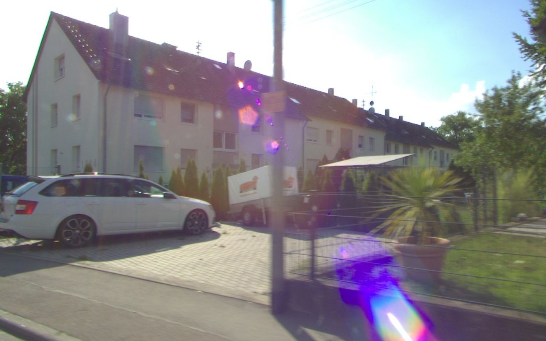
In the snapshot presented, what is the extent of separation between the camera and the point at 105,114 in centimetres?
1950

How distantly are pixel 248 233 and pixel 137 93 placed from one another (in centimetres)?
1354

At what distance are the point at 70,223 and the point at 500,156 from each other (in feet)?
43.7

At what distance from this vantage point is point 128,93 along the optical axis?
20375 millimetres

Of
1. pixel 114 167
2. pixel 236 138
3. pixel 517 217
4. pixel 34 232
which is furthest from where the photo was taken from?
pixel 236 138

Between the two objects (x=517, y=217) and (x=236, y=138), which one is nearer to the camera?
(x=517, y=217)

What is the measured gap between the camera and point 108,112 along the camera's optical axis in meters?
19.7

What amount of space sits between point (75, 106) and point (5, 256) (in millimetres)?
16661

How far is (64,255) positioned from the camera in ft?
24.0

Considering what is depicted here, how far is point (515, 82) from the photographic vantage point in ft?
40.2

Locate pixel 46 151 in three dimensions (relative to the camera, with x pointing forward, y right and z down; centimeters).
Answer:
(2523, -1437, -114)

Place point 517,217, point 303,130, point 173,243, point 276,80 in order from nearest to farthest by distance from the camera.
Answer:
point 276,80
point 173,243
point 517,217
point 303,130

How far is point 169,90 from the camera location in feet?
71.0

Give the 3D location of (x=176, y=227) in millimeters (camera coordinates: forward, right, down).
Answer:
(9226, -2295, 1315)

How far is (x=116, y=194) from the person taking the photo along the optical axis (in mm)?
8360

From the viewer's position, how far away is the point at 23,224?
286 inches

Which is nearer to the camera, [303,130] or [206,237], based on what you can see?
[206,237]

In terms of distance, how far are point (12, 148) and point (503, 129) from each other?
44.4 metres

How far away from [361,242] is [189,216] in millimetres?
4214

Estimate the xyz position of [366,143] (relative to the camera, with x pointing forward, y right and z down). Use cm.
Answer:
(3916, 997, -273)

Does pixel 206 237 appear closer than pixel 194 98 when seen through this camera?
Yes

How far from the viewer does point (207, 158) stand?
78.1ft

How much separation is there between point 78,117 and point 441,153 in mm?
53731
